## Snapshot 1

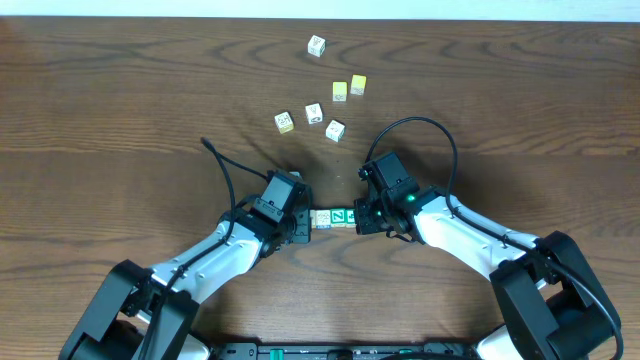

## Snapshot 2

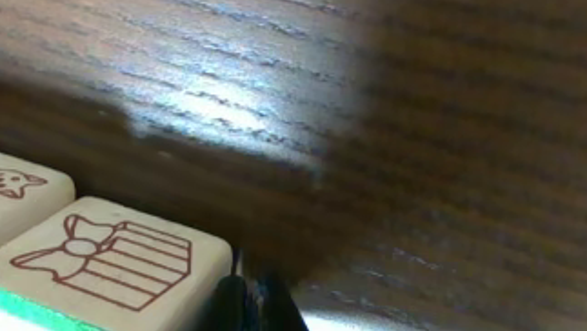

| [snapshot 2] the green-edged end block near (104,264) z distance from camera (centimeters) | 8.8 |
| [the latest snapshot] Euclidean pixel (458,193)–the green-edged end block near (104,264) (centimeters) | 5.4 |
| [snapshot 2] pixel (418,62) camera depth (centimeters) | 8.8 |
